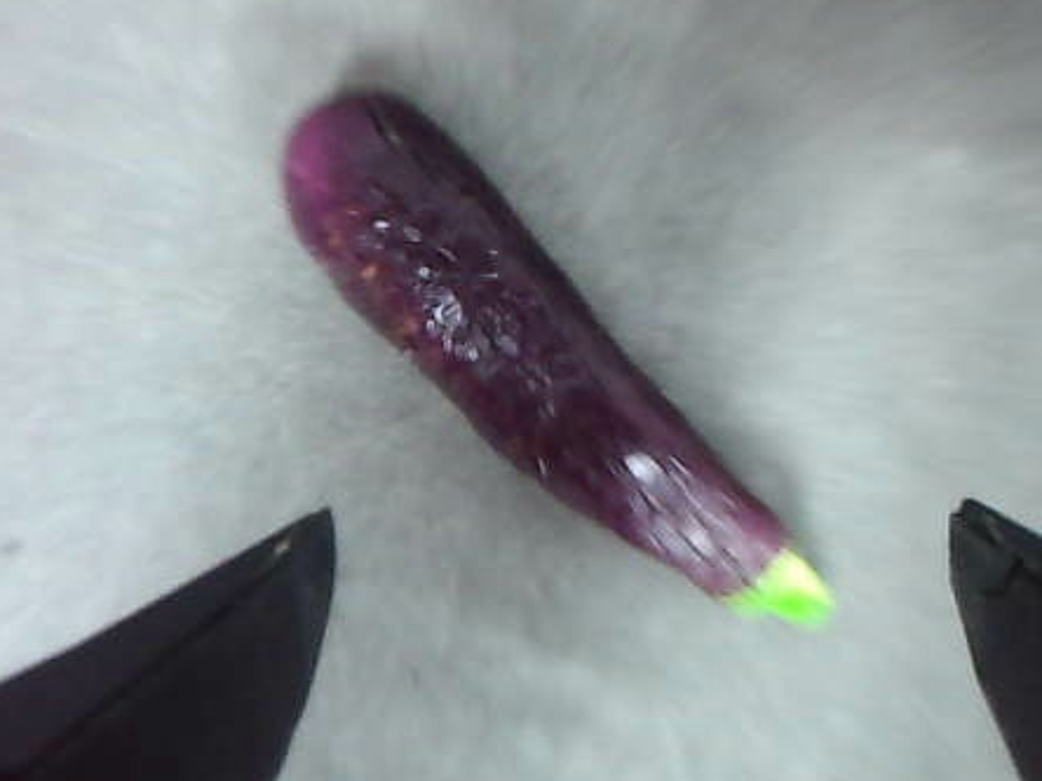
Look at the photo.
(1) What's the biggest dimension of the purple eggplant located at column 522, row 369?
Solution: ~156 mm
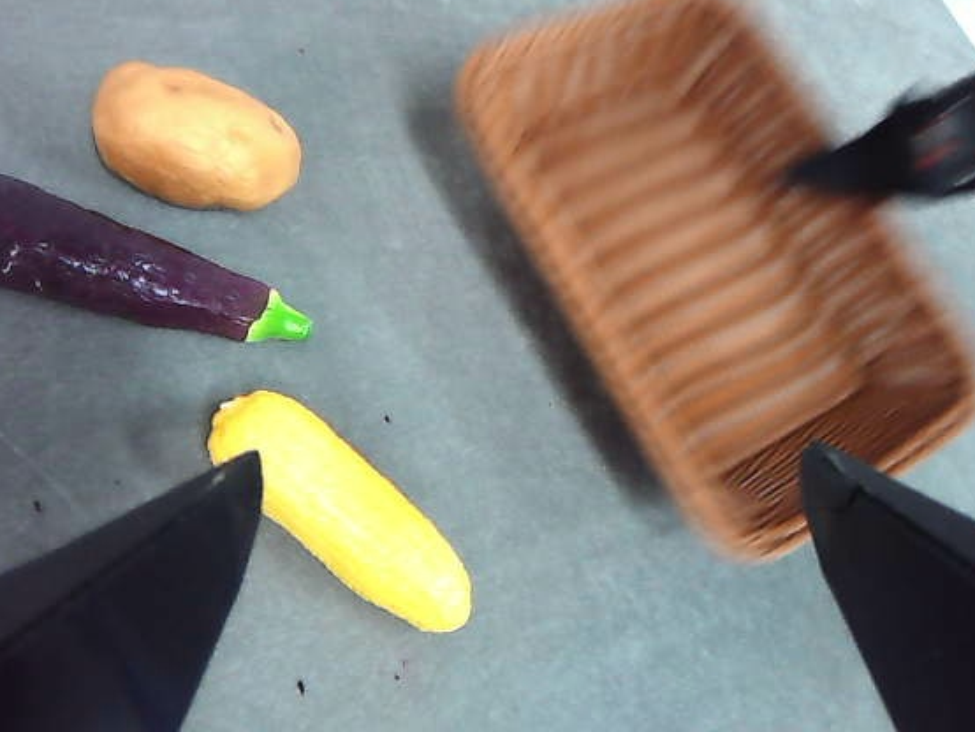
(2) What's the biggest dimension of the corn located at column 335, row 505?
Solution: ~136 mm
